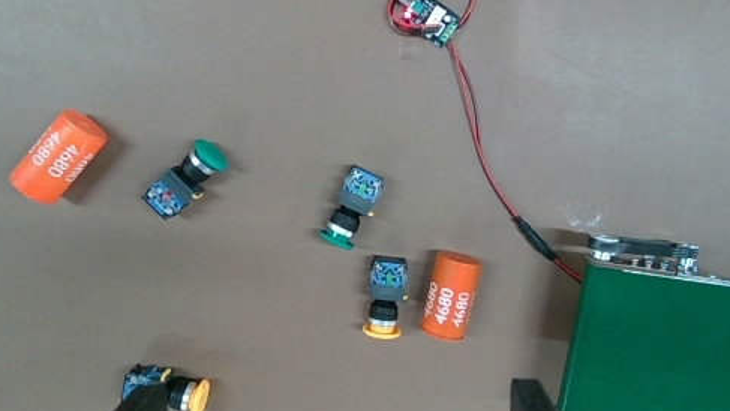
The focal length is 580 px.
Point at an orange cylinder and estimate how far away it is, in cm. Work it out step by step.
Position in the image: (72, 138)
Endpoints: (26, 195), (91, 118)
Span in pixels = sqrt((91 - 26)**2 + (195 - 118)**2) = 101 px
Actual span ~ 9.0 cm
Distance = focal length * actual span / span in pixels = 580 * 9.0 / 101 = 51.7 cm
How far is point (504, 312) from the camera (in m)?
0.61
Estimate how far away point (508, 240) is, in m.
0.60
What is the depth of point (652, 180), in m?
0.60
